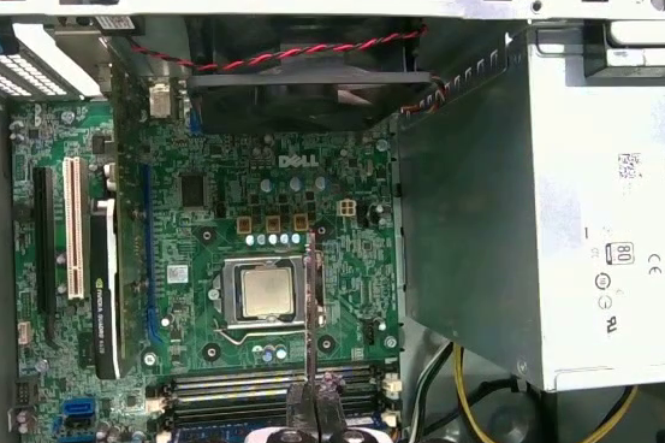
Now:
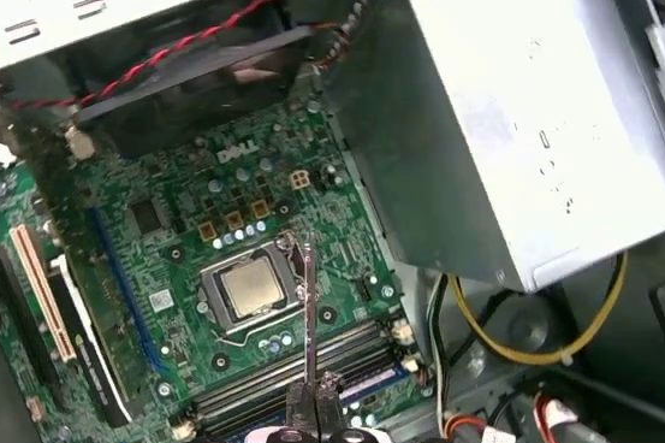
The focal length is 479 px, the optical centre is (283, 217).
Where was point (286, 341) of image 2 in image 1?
[280, 354]
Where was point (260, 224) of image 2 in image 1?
[295, 236]
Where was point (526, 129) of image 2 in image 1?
[594, 240]
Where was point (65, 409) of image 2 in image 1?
[52, 344]
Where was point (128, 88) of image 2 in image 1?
[248, 71]
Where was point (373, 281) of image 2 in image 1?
[381, 327]
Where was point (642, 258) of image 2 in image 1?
[652, 399]
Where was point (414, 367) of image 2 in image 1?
[392, 423]
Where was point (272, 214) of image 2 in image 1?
[309, 231]
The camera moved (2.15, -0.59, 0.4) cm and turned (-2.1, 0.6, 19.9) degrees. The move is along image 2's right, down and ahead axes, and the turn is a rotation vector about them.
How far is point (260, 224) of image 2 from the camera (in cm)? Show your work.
In image 1: (295, 236)
Lens distortion: small
Corrected for the turn = (295, 236) rotated by (2.1, -0.6, -19.9) degrees = (293, 214)
Disparity in x = 293 − 260 = 33 px
Pixels from centre = 293 − 283 = 10 px
Depth = (focal length × move right − pixels from centre × move ahead) ÷ disparity = (479 × 2.15 − 10 × 0.4) ÷ 33 = (1029.85 − 4) ÷ 33 = 1025.85 ÷ 33 = 31.1 cm
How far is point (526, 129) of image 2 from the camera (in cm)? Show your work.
In image 1: (594, 240)
Lens distortion: small
Corrected for the turn = (594, 240) rotated by (2.1, -0.6, -19.9) degrees = (574, 117)
Disparity in x = 574 − 526 = 48 px
Pixels from centre = 574 − 283 = 291 px
Depth = (focal length × move right − pixels from centre × move ahead) ÷ disparity = (479 × 2.15 − 291 × 0.4) ÷ 48 = (1029.85 − 116.4) ÷ 48 = 913.45 ÷ 48 = 19.0 cm
